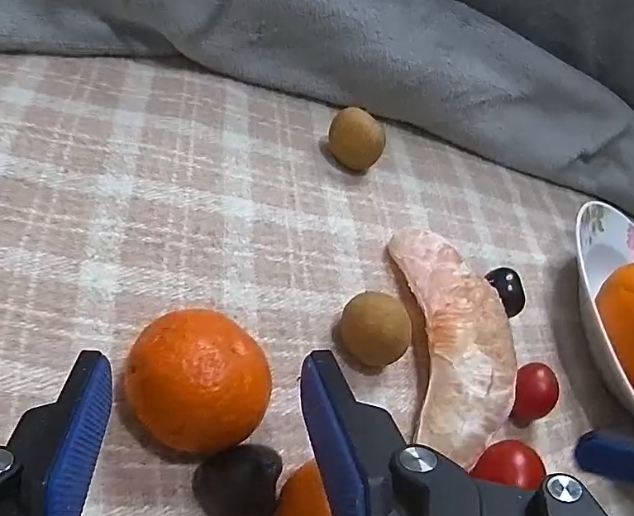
how far apart the surface at <88, 454> and the surface at <553, 78>
Use cm. Use a full sentence.
=> The distance from the surface at <88, 454> to the surface at <553, 78> is 36.5 cm.
how far away is the surface at <146, 241> from the camera in this shot
Use cm. Use a full sentence.
=> Seen from the camera, the surface at <146, 241> lies at a depth of 16.7 cm.
Tell me if the surface at <487, 427> is farther away than the surface at <216, 382>.
=> yes
I want to know how far the surface at <487, 427> is from the surface at <188, 246>. Use cm. Reply in plain English.
=> Straight-line distance, the surface at <487, 427> to the surface at <188, 246>: 12.8 cm.
Work out which of the surface at <126, 297> and the surface at <553, 78> is closer to the camera. Use a full sentence.
=> Comparing the surface at <126, 297> with the surface at <553, 78>, the nearer to the camera is the surface at <126, 297>.
Which is the closer of the two, the surface at <188, 246> or the surface at <88, 454>? Use a full sentence.
=> In the comparison between the surface at <188, 246> and the surface at <88, 454>, the closer to the camera is the surface at <88, 454>.
